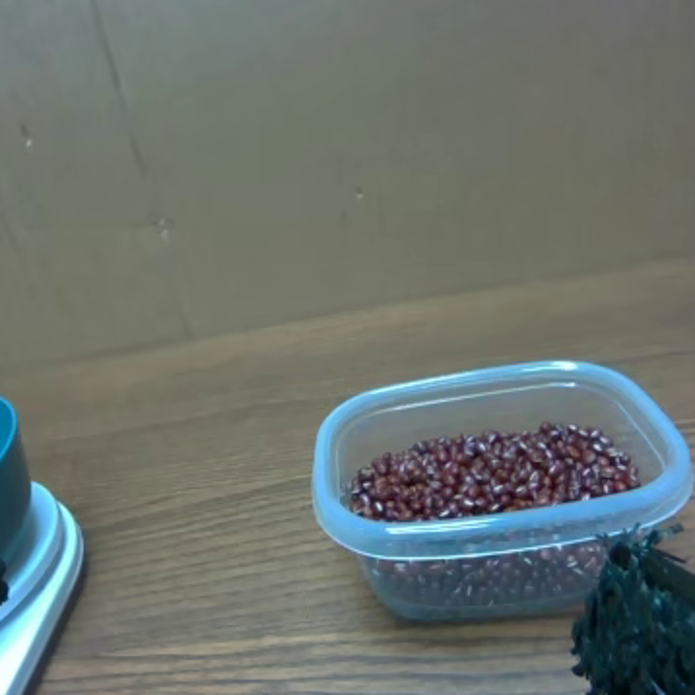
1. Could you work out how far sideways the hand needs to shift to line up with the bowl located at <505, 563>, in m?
In the left-right direction, the bowl located at <505, 563> is displaced from the claw by 0.084 m to the right.
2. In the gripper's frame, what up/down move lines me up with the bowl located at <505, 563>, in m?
The TCP, moving up or down in the end effector's frame to center on the bowl located at <505, 563>, needs to go 0.114 m down.
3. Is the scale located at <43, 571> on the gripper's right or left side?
The side of the gripper that the scale located at <43, 571> is on is the left.
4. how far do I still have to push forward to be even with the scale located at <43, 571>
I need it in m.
Counting only the direction the gripper points, the scale located at <43, 571> is ahead of the jaw tips by 0.179 m.
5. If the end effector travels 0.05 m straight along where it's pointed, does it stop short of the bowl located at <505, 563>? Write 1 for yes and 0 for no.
1
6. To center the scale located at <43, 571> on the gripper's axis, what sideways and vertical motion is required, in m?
The alignment correction needed for the scale located at <43, 571> in the gripper's frame is 0.134 m to the left and 0.175 m down.
